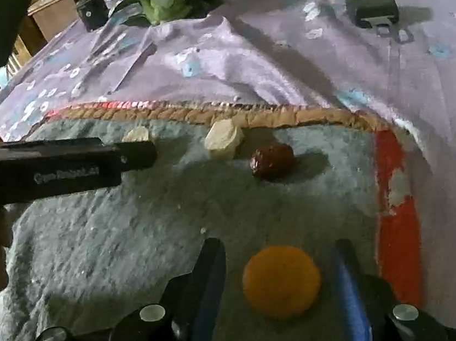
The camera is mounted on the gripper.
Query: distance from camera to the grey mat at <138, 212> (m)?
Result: 0.210 m
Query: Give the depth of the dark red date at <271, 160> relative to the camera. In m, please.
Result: 0.197 m
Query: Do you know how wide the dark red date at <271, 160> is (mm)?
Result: 27 mm
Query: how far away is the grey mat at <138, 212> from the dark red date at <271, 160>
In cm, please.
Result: 9.6 cm
